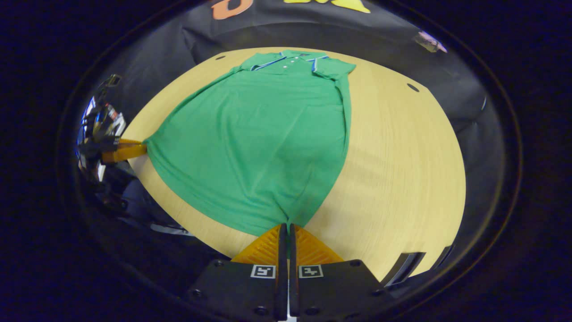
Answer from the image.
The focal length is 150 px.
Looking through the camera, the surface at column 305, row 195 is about 15.9 cm away.
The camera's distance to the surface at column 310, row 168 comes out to 17.5 cm.
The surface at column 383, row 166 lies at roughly 17.0 cm from the camera.
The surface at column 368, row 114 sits 21.8 cm from the camera.
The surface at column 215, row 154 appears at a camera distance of 19.3 cm.
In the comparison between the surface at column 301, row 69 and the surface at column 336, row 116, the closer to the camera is the surface at column 336, row 116.
